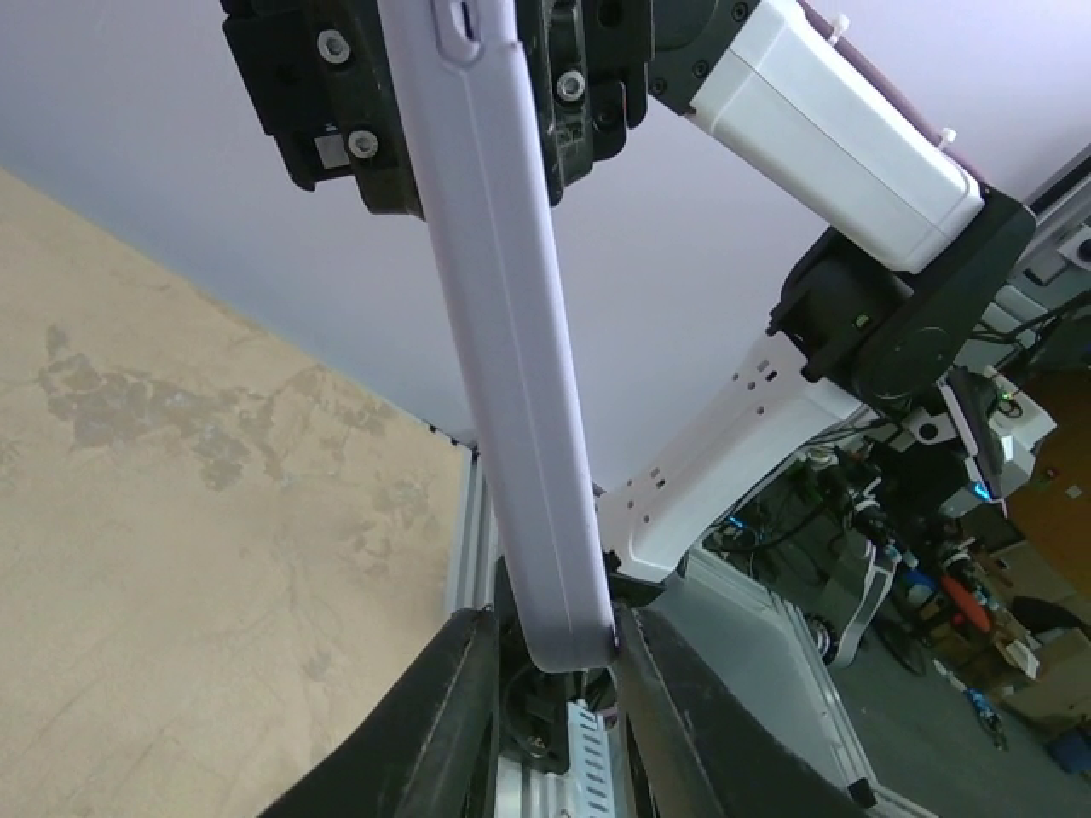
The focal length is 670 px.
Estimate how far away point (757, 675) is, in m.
0.817
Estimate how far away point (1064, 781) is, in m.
3.923
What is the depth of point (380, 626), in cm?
49.1
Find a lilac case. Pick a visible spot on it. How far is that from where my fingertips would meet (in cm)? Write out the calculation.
Where the fingertips would meet: at (556, 646), depth ≈ 9.5 cm
Lilac case: at (461, 75), depth ≈ 5.8 cm
Ahead = object depth - fingertip depth = 5.8 - 9.5 = -3.7 cm
Right of the fingertips ≈ -0.9 cm
Down from the fingertips ≈ -6.3 cm
Straight-line distance = √(ahead² + right² + down²) = √((-3.7)² + (-0.9)² + (-6.3)²) = 7.4 cm
